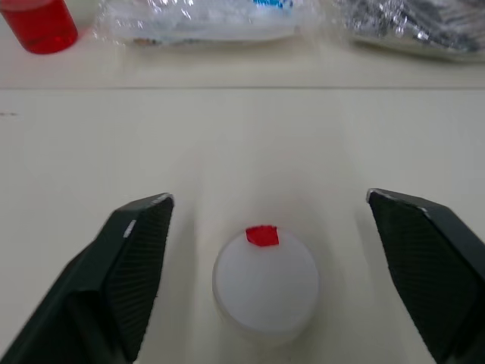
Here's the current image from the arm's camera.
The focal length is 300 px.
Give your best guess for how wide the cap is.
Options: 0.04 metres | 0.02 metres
0.04 metres
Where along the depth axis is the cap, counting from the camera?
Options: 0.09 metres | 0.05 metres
0.09 metres
